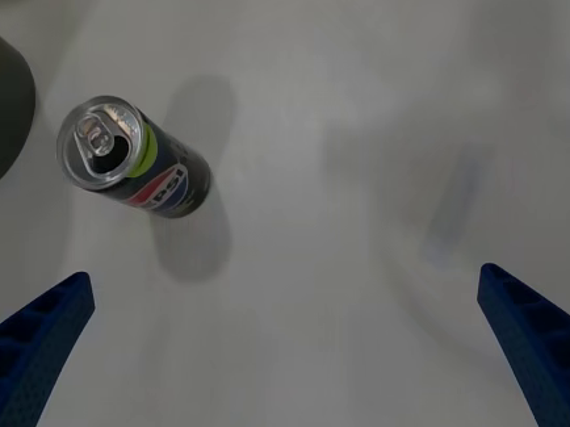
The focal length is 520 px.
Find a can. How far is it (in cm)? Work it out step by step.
Position in the image: (133, 162)
Endpoints: (114, 200), (153, 122)
Span in pixels = √((153 − 114)² + (200 − 122)²) = 87 px
Actual span ≈ 4.7 cm
Depth = focal length × actual span ÷ span in pixels = 520 × 4.7 ÷ 87 = 28.1 cm
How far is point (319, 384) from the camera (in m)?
0.31
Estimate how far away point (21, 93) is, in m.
0.40
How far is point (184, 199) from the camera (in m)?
0.33
